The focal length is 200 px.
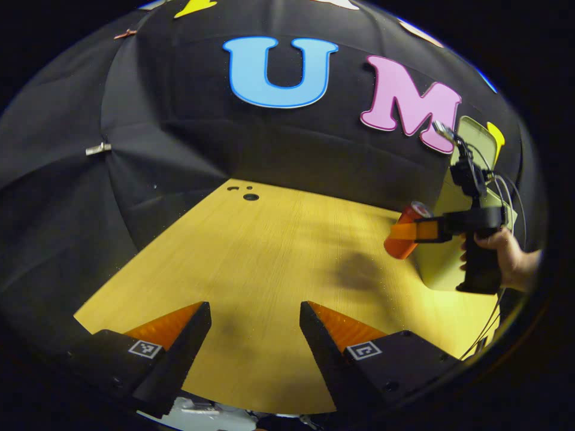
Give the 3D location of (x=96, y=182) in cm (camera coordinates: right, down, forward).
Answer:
(-63.2, -14.0, 39.6)

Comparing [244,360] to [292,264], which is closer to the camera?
[244,360]

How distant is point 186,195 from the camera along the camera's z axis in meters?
0.724

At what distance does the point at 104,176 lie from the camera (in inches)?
16.71

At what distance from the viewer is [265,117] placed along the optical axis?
0.520 m

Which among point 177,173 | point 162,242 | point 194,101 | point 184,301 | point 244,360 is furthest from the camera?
point 177,173

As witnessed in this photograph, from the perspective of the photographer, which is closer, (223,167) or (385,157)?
(385,157)

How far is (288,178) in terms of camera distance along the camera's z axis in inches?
26.67

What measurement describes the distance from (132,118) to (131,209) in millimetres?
406

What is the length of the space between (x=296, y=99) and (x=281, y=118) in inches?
3.34

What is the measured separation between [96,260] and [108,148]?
0.485m

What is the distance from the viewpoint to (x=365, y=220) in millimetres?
633

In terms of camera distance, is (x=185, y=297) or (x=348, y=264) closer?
(x=185, y=297)

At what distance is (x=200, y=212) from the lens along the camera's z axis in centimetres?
52.9

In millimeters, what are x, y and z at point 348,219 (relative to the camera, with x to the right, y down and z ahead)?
(206, 15, 619)

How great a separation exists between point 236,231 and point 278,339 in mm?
316

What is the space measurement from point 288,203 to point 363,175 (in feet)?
0.938

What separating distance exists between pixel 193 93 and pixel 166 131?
204 millimetres

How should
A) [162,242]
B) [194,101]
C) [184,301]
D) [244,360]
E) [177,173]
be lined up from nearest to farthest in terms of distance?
[244,360] → [184,301] → [162,242] → [194,101] → [177,173]

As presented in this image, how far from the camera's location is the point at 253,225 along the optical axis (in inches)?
19.92

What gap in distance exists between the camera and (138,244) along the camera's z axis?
620mm

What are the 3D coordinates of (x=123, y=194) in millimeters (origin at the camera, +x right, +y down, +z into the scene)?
(-599, -100, 515)

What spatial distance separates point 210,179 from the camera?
70.1 centimetres
